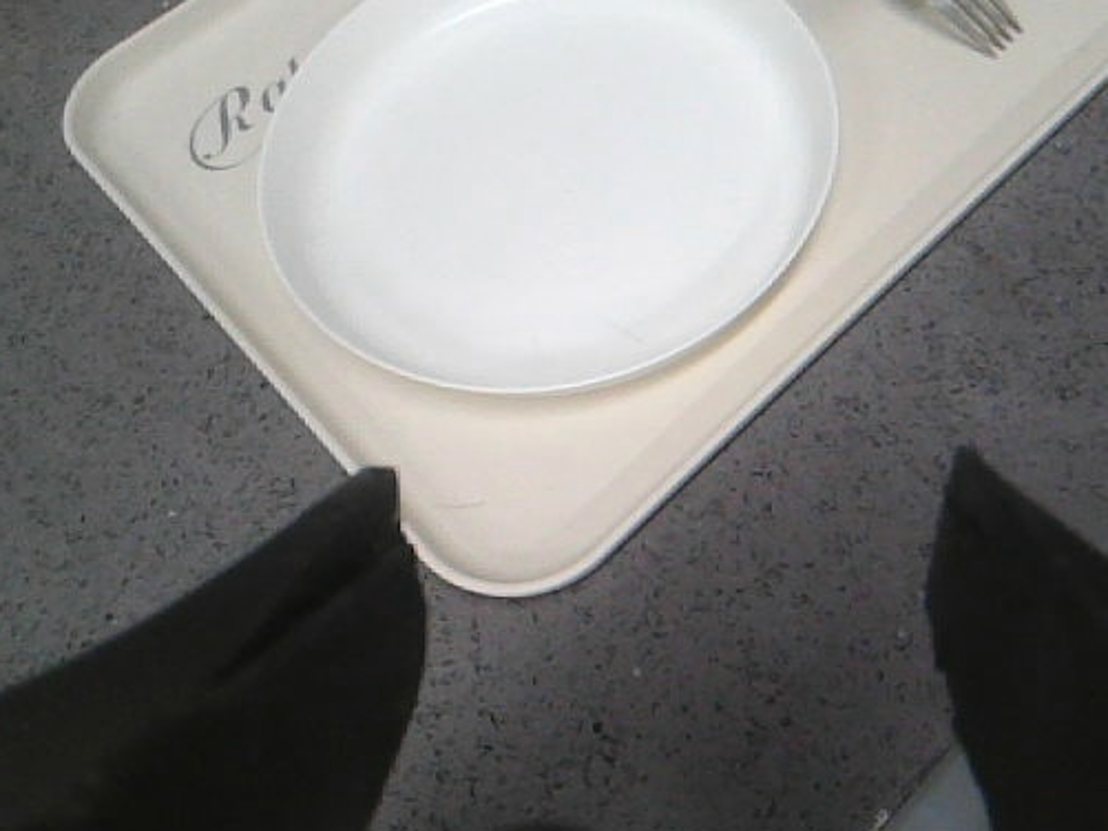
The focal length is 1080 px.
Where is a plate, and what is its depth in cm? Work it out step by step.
Position in the image: (547, 162)
Edges: (262, 161), (834, 161)
Apparent span = 834 - 262 = 572 px
Real span ≈ 18.6 cm
Distance = focal length · real span / apparent span = 1080 · 18.6 / 572 = 35.1 cm
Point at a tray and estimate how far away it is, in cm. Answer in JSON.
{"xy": [523, 487], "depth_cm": 30.6}
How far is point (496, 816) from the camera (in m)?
0.26
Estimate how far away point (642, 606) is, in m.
0.28
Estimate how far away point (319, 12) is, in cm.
41.3
